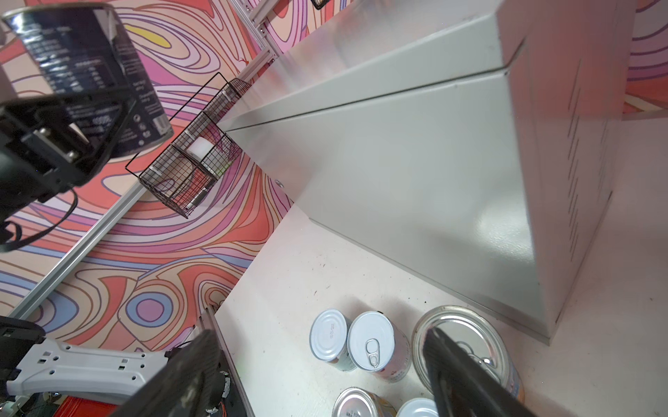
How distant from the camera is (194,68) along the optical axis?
667 mm

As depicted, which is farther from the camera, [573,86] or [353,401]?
[353,401]

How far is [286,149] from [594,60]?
29.4 cm

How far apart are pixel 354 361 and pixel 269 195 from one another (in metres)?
0.62

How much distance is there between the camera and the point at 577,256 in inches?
10.04

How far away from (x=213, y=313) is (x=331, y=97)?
2.542ft

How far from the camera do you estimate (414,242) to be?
29.6 cm

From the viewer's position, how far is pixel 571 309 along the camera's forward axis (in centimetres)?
27.6

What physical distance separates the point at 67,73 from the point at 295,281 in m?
0.51

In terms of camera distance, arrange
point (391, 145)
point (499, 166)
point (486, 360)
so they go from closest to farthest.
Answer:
point (499, 166) < point (391, 145) < point (486, 360)

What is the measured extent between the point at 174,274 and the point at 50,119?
626 millimetres

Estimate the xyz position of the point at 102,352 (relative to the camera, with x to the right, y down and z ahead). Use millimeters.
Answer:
(-379, 237, 408)

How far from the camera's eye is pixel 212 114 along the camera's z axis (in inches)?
26.78

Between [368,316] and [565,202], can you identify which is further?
[368,316]

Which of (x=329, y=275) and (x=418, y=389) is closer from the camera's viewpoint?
(x=418, y=389)

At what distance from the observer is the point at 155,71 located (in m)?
0.62

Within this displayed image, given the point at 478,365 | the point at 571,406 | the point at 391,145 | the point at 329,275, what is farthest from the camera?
the point at 329,275

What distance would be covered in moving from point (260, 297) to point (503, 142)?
641 millimetres

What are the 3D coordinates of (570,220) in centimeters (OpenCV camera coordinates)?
(21.9, 1.0, 20.4)

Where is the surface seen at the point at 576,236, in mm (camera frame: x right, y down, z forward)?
(255, 27, 232)

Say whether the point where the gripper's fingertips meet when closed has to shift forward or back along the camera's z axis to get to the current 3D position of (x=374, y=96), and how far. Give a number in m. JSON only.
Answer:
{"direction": "forward", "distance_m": 0.053}

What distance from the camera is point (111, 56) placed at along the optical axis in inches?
7.94

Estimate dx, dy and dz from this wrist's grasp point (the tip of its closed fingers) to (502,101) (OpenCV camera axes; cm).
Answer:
(8.0, -9.3, 0.7)

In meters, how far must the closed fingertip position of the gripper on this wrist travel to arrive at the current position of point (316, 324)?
0.34

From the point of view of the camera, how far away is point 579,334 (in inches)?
10.27

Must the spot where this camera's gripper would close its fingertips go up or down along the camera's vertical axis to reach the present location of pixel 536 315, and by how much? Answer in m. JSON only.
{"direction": "down", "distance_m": 0.051}

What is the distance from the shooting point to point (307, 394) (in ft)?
1.33
